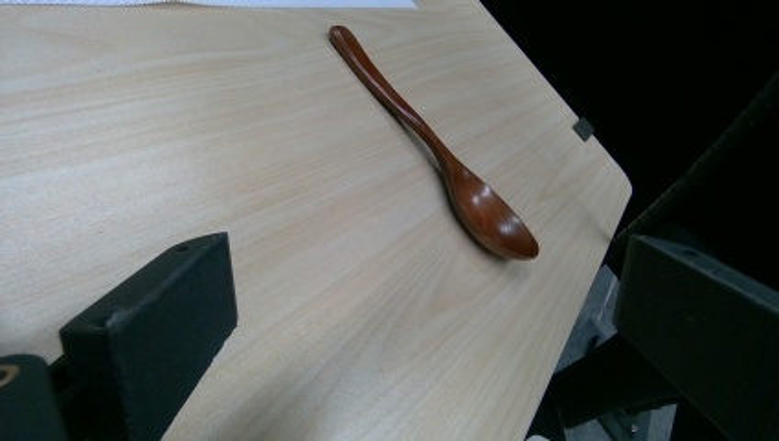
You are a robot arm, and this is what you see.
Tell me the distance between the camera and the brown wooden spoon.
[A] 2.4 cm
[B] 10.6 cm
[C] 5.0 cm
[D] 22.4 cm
D

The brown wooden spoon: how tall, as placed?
1.6 cm.

